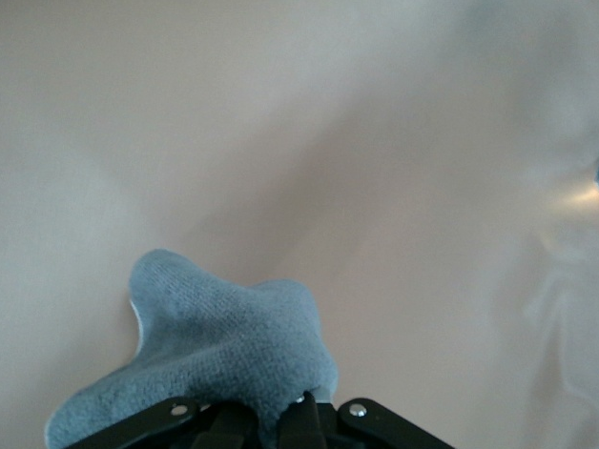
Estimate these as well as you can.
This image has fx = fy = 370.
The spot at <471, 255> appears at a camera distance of 23.1 inches.
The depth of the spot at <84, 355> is 12.1 inches.
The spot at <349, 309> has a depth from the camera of 17.7 inches.
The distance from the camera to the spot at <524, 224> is 26.9 inches.
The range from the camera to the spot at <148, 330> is 6.6 inches.
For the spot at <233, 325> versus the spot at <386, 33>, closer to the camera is the spot at <233, 325>.
